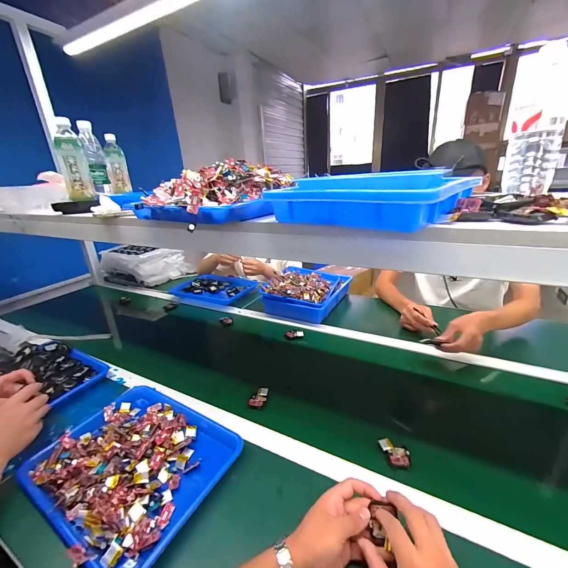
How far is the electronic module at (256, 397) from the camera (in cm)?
66.1
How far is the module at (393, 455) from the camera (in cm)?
51.0
